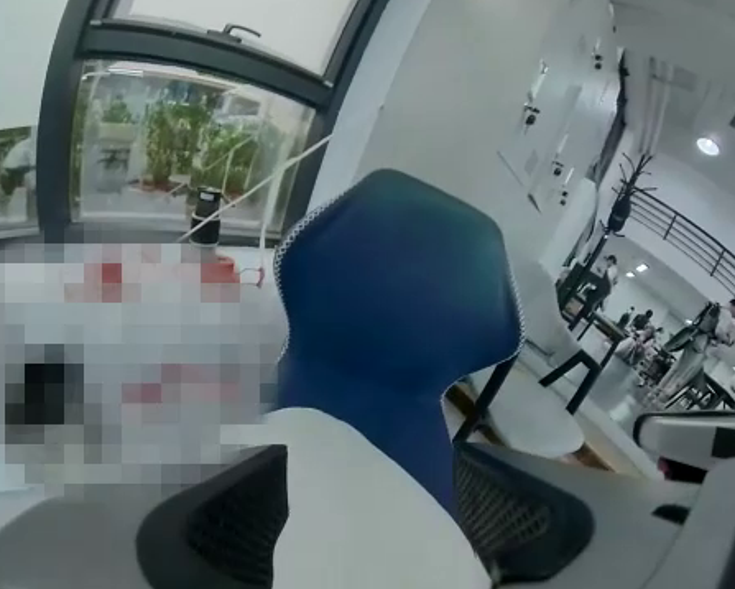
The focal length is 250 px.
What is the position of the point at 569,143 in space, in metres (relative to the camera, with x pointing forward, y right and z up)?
(0.672, 0.703, 0.553)

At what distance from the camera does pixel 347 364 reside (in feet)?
1.607

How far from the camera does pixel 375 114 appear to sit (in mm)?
740

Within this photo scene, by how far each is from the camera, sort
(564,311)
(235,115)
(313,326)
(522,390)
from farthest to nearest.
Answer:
(564,311) → (235,115) → (522,390) → (313,326)

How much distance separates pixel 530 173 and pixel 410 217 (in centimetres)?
50.6

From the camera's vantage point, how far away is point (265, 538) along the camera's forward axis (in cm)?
6.1

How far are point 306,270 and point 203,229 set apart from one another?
53.4 cm

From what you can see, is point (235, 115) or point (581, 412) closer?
point (235, 115)

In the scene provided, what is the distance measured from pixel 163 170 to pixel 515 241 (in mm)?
1341

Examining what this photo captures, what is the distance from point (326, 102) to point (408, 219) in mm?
817

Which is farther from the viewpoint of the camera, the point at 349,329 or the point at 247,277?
the point at 247,277

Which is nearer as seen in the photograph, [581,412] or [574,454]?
[574,454]

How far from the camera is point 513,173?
1.914 ft

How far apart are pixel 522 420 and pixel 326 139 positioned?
100.3 cm

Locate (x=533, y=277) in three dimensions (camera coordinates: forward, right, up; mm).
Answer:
(815, 608, 75)

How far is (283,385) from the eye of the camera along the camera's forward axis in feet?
1.398

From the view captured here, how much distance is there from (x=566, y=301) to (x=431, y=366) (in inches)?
93.80

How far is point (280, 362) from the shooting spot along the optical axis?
46.8 centimetres

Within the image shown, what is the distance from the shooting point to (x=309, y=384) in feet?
1.477

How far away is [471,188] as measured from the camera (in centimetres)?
52.9

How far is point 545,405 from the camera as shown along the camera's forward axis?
2.188 feet

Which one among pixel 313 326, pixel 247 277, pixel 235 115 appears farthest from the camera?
pixel 235 115

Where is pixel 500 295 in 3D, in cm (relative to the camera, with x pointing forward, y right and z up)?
(44.8, 25.8, 0.2)
